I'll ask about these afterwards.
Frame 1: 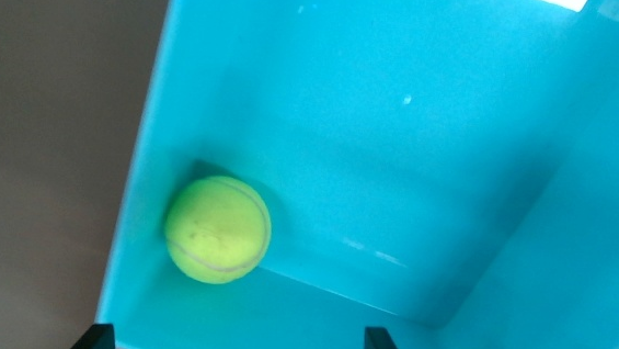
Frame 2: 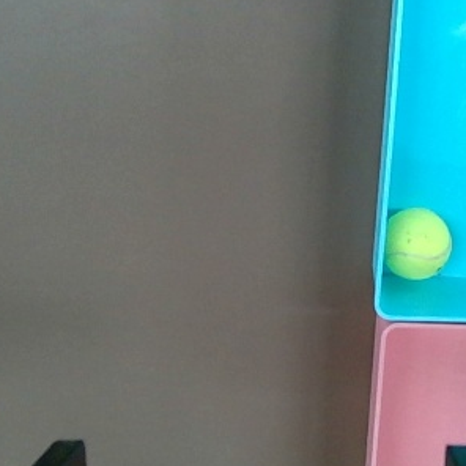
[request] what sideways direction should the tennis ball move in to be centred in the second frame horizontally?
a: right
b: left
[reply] b: left
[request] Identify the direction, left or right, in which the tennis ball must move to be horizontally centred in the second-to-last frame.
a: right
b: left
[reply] a: right
